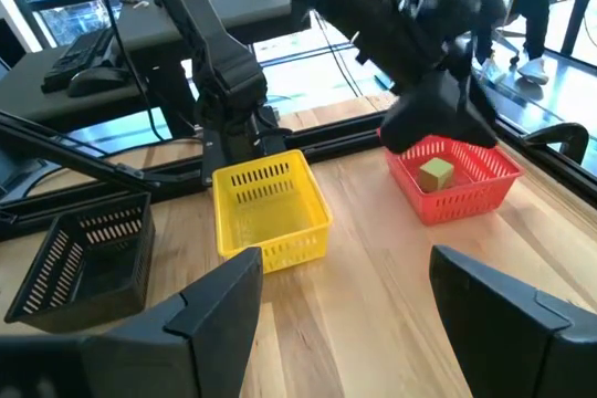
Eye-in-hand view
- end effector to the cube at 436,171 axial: 0.318 meters
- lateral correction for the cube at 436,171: Right
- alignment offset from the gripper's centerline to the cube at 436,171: 0.131 meters right, 0.065 meters down
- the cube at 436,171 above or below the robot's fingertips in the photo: Above
